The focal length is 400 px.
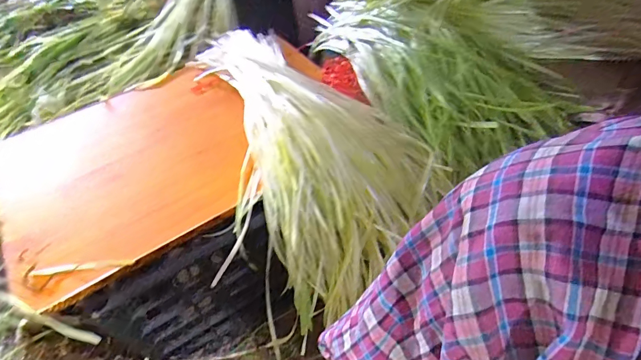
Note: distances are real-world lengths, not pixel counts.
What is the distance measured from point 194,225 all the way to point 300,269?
16.9cm

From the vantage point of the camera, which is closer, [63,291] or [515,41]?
[63,291]

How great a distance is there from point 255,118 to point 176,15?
0.516 meters

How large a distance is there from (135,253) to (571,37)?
75.8 centimetres

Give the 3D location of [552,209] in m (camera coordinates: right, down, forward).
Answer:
(0.097, 0.013, 0.167)

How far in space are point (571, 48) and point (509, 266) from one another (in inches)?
25.02

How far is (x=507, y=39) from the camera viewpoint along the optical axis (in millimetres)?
683

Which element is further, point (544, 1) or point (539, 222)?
point (544, 1)

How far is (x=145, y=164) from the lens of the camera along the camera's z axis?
0.675 meters

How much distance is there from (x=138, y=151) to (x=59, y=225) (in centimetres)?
16.9

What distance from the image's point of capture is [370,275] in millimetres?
599

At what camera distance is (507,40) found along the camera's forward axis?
2.243 feet

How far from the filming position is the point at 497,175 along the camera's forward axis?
7.84 inches

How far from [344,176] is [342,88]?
18.6 centimetres

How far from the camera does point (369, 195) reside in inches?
23.22

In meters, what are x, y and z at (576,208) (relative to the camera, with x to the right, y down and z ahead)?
(0.106, 0.012, 0.165)

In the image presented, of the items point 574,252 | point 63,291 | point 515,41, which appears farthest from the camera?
point 515,41

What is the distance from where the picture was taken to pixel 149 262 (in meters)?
0.557

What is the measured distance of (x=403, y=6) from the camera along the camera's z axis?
71.1 cm

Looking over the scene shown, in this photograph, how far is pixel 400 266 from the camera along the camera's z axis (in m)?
0.249

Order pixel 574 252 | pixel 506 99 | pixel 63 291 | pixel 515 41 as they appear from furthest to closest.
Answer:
pixel 515 41
pixel 506 99
pixel 63 291
pixel 574 252

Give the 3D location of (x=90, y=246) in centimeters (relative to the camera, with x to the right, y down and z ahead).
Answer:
(-33.1, 9.6, 57.5)

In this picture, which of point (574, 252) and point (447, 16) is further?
point (447, 16)
